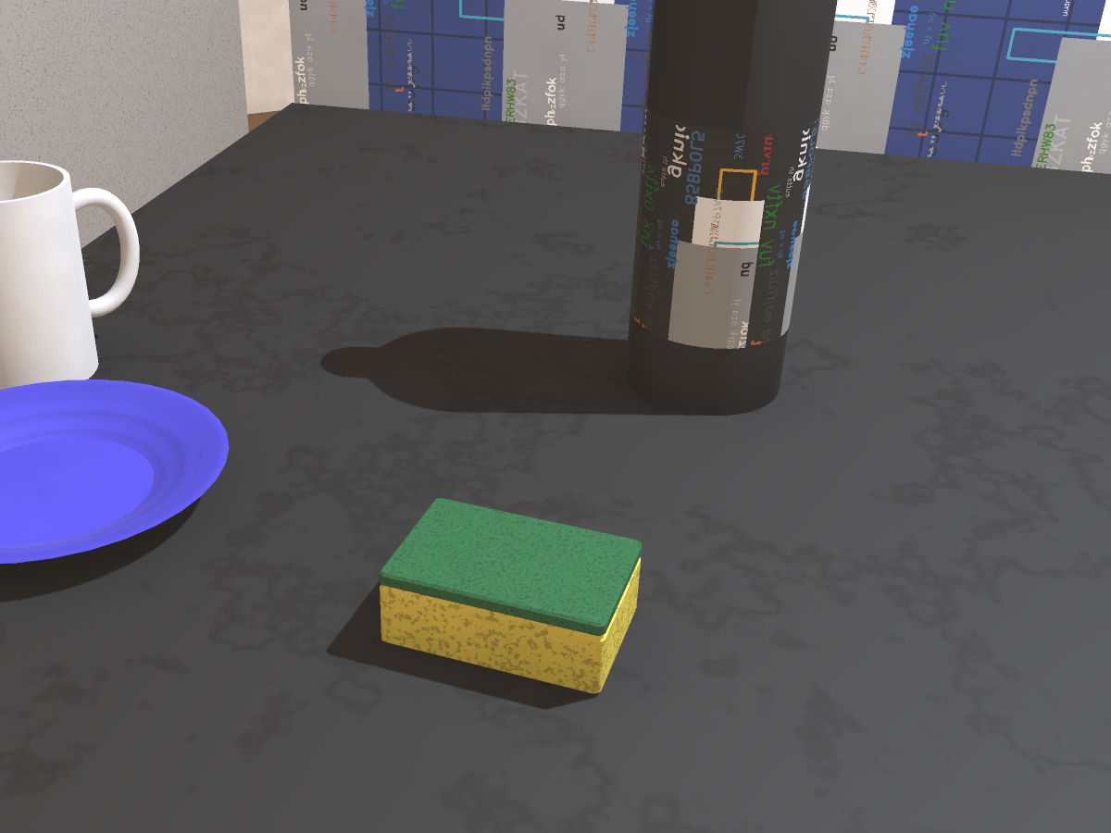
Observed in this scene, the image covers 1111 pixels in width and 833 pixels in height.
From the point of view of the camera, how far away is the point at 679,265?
0.62 metres

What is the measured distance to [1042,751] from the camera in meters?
0.44

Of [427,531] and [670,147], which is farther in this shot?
[670,147]

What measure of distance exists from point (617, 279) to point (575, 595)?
399mm

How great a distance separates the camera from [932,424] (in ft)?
2.15

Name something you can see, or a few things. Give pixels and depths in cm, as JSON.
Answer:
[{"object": "sponge", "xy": [511, 593], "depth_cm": 45.1}]

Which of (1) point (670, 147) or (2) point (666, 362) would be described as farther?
(2) point (666, 362)

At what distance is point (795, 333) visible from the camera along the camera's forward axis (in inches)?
29.58

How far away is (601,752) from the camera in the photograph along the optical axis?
16.86 inches

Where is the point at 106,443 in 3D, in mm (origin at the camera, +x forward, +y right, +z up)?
(592, -220, -13)

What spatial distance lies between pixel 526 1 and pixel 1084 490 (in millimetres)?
743

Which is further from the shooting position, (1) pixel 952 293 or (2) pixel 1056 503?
(1) pixel 952 293

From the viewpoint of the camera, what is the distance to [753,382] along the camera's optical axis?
649 mm

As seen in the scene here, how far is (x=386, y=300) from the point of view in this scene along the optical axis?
0.77 m

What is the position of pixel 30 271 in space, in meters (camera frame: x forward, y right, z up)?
(0.608, -0.264, 0.073)

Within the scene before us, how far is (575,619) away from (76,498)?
9.92 inches

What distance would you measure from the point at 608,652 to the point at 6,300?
364mm

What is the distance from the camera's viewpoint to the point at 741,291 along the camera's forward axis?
2.029ft
